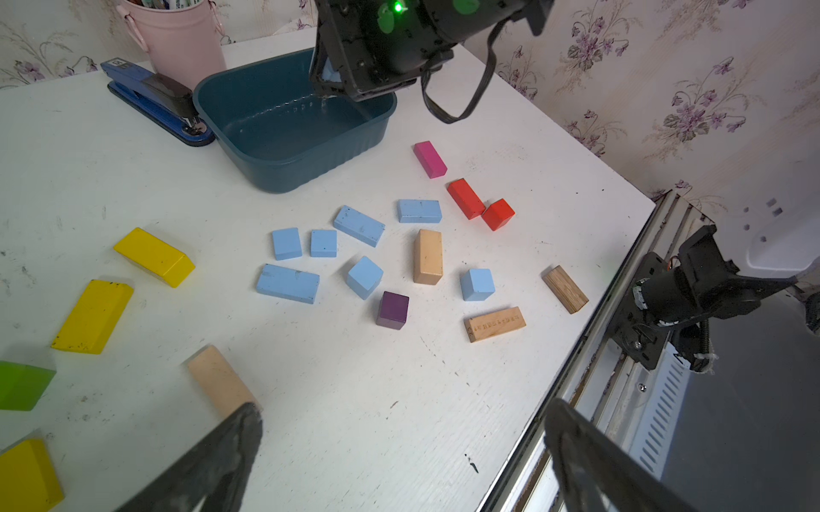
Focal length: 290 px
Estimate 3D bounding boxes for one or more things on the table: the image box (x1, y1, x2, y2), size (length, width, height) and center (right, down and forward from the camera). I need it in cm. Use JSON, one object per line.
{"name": "yellow block", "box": [114, 228, 195, 288], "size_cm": [6.1, 2.8, 2.9], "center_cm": [-25.7, 0.4, 29.0]}
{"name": "purple cube", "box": [376, 291, 409, 330], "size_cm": [3.0, 3.0, 2.9], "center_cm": [-2.1, 6.0, 32.6]}
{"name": "wooden block", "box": [413, 229, 443, 285], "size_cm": [6.0, 3.1, 2.9], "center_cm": [1.9, 0.3, 36.9]}
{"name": "wooden block", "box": [543, 265, 588, 314], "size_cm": [5.7, 3.0, 1.5], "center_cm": [21.6, 4.5, 41.1]}

